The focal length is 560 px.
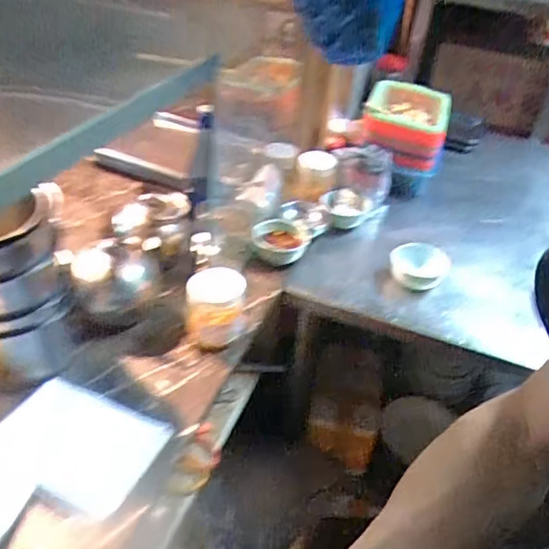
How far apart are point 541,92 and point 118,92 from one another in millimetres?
1253

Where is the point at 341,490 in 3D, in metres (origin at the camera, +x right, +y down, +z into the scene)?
(0.163, 0.525, 1.353)

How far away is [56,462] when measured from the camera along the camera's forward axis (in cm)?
68.1

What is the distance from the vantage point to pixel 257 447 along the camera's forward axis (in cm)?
119.0

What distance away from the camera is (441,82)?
5.834ft

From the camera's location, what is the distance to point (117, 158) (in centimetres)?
116.7

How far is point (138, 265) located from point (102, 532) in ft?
1.255

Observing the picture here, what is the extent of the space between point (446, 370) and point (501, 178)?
556 millimetres

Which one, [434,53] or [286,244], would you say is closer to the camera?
[286,244]

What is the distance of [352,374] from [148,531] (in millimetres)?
576

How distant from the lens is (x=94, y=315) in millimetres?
809

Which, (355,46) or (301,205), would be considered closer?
(355,46)

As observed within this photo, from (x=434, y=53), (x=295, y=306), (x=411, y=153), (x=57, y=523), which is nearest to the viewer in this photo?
(x=57, y=523)

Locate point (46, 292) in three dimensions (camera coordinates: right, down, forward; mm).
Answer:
(-285, 23, 695)

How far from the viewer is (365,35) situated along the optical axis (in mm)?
871

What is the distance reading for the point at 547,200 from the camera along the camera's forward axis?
1.516 meters

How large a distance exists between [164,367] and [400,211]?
2.279 ft

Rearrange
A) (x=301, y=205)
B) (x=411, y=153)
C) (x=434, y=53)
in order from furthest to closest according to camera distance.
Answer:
(x=434, y=53) → (x=411, y=153) → (x=301, y=205)

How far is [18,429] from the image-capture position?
0.687 metres

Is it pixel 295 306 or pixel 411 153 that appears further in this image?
pixel 411 153

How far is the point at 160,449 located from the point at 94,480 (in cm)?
8.4

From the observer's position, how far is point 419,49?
167.0 cm

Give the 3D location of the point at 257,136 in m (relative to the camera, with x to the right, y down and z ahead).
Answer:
(-0.042, -0.332, 1.342)
